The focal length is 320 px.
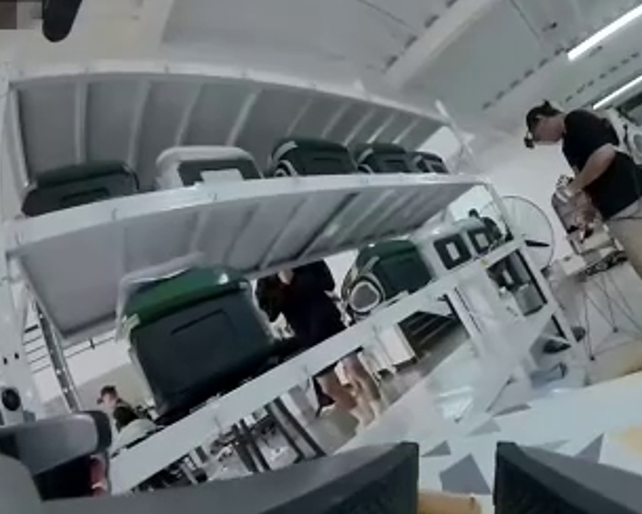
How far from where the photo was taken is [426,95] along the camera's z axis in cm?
303.6

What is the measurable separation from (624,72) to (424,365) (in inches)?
219.47

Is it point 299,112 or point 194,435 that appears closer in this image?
point 194,435

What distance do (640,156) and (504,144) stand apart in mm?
3470

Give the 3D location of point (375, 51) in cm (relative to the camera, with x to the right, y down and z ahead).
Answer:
(31.8, -165.7, 238.1)

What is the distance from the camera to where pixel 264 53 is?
197.4 cm

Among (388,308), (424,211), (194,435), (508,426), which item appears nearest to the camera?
(508,426)

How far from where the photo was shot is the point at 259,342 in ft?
2.31

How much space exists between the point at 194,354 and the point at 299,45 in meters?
2.20

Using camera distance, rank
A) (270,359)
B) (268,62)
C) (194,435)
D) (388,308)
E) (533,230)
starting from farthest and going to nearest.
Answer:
(533,230) > (268,62) > (388,308) > (270,359) > (194,435)

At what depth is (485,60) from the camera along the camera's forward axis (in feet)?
9.08

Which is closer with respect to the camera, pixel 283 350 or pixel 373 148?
pixel 283 350

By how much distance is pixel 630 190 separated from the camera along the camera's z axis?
1.06m

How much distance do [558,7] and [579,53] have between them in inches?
20.82

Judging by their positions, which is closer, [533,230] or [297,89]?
[297,89]

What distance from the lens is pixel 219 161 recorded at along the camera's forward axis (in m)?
0.95

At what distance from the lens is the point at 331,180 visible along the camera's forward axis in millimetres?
948

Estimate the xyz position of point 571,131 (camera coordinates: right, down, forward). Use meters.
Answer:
(1.256, -0.732, 1.281)

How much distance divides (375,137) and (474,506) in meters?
1.67

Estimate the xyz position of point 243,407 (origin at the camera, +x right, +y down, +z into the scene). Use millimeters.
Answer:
(-153, 261, 567)

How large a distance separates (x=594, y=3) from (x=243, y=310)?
4.14 m

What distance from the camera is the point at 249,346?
2.268 ft

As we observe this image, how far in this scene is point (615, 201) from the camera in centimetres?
112.3
